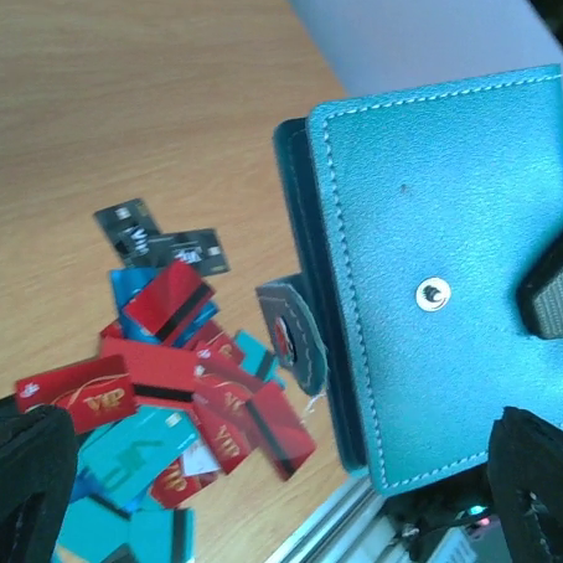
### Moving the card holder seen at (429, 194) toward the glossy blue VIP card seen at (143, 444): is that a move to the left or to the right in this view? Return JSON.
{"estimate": "left"}

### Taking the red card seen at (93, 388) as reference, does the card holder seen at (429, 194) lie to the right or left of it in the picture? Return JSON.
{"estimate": "right"}

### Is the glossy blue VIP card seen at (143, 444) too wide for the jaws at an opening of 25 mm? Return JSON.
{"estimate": true}

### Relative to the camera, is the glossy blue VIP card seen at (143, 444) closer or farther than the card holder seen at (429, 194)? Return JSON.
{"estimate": "farther"}

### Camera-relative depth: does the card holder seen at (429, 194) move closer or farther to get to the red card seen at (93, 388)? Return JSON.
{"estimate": "farther"}

